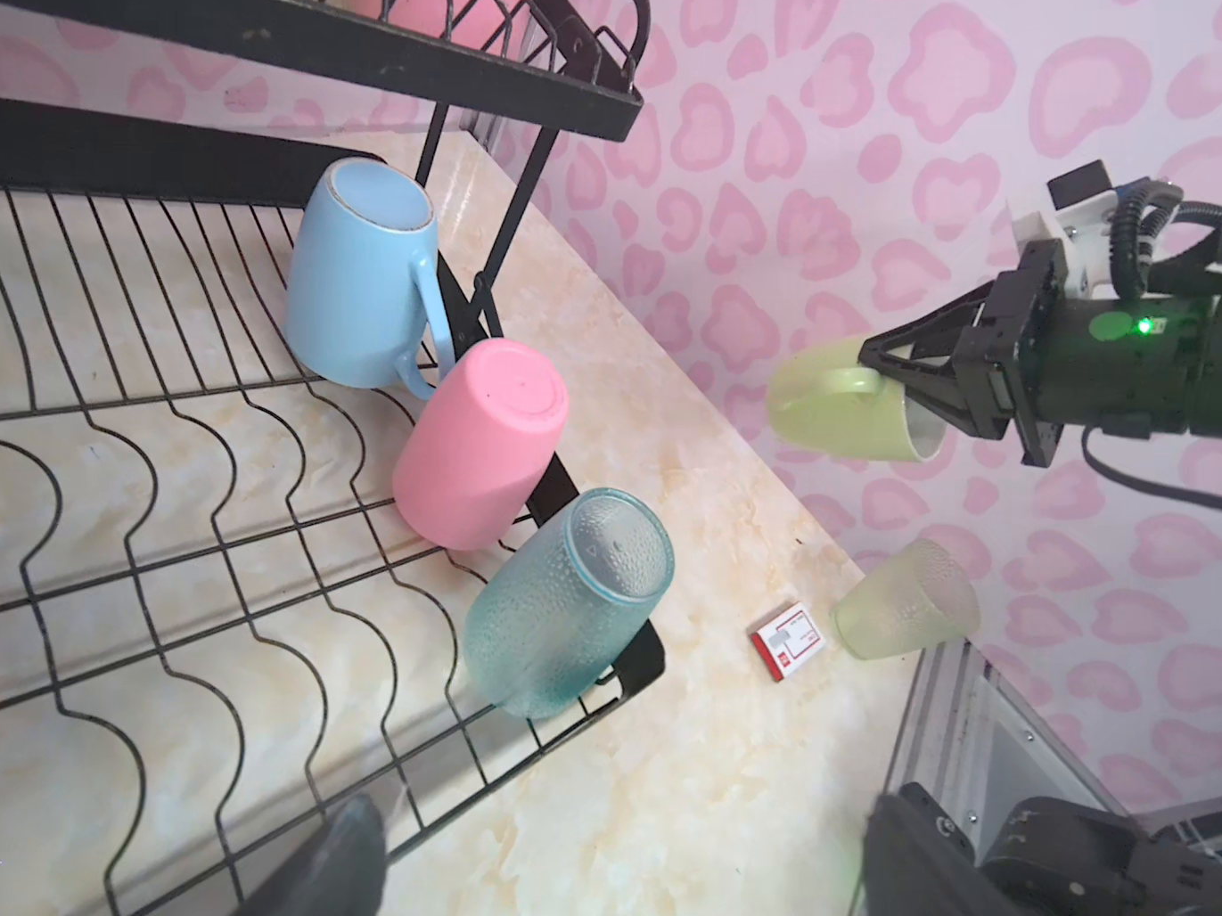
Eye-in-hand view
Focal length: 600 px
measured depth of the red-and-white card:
0.490 meters.
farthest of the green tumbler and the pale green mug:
The green tumbler.
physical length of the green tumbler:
0.114 meters.
